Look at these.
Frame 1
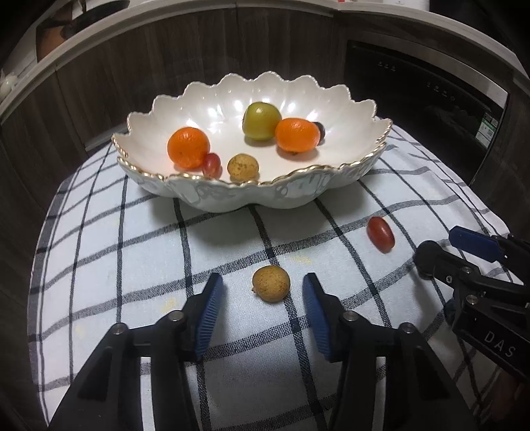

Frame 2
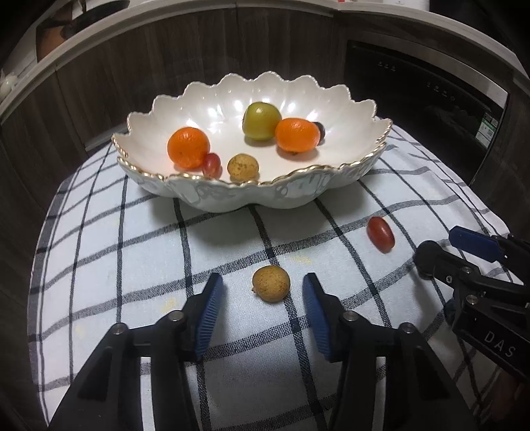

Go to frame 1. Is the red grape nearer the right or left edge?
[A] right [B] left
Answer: A
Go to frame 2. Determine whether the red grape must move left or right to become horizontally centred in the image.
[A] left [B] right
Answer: A
